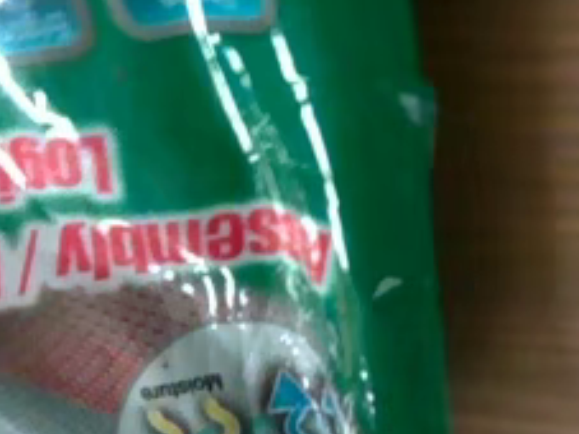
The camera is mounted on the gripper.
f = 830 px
Camera distance of pixel (228, 384) in cm? Just the number. 8.6
please estimate depth for pixel (325, 3)
[cm] Just the number. 7.3
Report the depth value at pixel (511, 317). [cm] Just the number. 8.1
Distance of pixel (24, 384) from the lens in cm? Just the number. 9.2
